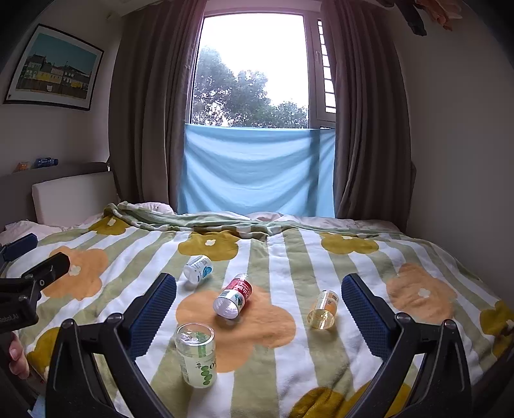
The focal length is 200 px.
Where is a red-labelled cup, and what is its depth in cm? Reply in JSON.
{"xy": [234, 296], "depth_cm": 40.2}
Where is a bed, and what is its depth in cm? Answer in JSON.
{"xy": [418, 264], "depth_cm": 50.7}
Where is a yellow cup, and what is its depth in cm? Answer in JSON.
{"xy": [323, 309], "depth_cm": 35.1}
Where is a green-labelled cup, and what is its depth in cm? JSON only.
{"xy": [196, 354], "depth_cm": 21.2}
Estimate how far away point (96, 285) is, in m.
0.415
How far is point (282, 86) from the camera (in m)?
1.157
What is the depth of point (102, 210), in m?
0.976
